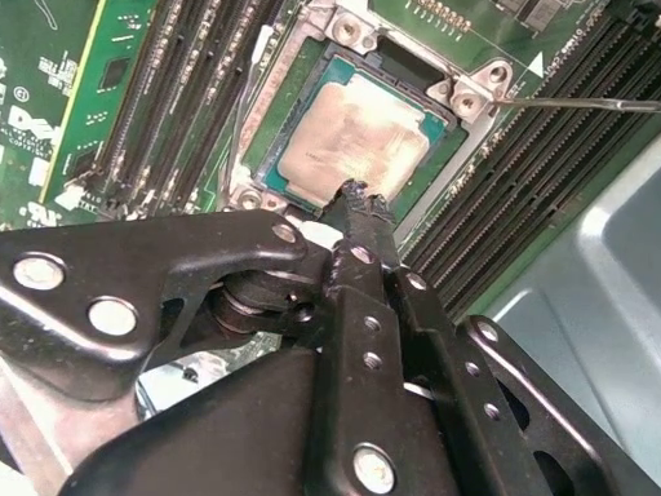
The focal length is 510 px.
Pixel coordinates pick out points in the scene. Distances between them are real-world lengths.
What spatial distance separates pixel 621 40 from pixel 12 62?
0.657ft

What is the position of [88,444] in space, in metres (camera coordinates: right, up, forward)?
(-0.029, -0.024, 0.060)

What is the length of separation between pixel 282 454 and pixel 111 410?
23 mm

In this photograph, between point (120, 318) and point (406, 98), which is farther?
point (406, 98)

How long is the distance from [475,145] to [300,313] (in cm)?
10.5

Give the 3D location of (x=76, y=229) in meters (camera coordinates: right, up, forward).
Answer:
(-0.039, 0.003, 0.079)

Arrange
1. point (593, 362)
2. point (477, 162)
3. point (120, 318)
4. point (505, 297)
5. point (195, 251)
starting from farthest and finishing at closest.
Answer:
point (505, 297)
point (477, 162)
point (593, 362)
point (195, 251)
point (120, 318)

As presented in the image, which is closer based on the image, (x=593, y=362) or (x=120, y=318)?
(x=120, y=318)

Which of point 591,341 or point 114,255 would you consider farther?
point 591,341

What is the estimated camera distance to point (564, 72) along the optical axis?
17.0 cm

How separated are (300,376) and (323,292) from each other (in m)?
0.029

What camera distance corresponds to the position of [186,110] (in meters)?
0.176

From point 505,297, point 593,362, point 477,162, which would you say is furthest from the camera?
point 505,297

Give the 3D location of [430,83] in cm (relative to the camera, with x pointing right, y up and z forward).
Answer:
(3.3, 5.5, 17.2)

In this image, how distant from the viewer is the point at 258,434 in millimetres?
66

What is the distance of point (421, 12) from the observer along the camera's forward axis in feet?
0.525

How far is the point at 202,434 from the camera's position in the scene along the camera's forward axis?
6.1cm

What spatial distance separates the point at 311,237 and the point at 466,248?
0.099 metres

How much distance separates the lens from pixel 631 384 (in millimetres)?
152

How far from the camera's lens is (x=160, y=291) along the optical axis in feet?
0.254

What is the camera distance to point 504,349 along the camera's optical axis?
0.116 m

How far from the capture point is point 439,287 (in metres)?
0.217

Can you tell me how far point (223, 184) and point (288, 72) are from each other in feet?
0.157
